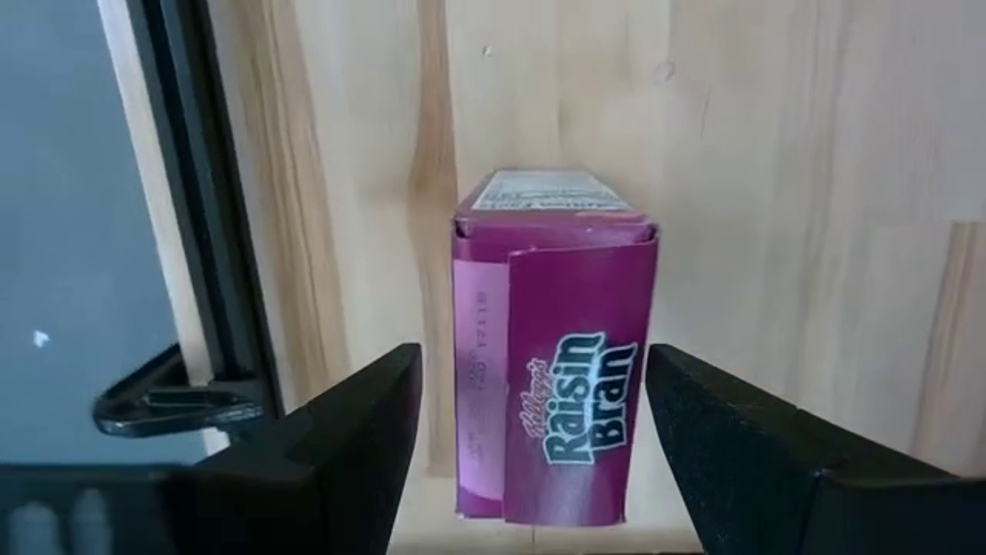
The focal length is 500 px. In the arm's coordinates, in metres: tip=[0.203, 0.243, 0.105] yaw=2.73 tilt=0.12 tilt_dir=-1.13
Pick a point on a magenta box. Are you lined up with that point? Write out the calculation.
Magenta box: at (553, 363)
Going straight down, the gripper lands at: (542, 369)
Offset right in the picture ≈ 0.002 m
Offset up in the picture ≈ 0.005 m
Picture right, in the arm's axes = (cos(yaw), sin(yaw)) = (cos(2.73), sin(2.73)) = (-0.916, 0.400)
Picture up, in the arm's axes = (-sin(yaw), cos(yaw)) = (-0.400, -0.916)
Move = offset right × picture right + offset up × picture up = 0.002 × (-0.916, 0.400) + 0.005 × (-0.400, -0.916) = (-0.004, -0.004) m
Target = tip + move = (0.203, 0.243) + (-0.004, -0.004) = (0.199, 0.239) m
Distance to move = √((-0.004)² + (-0.004)²) = 0.006 m
Lined up (within 0.02 m)? 0.006 < 0.02, so yes
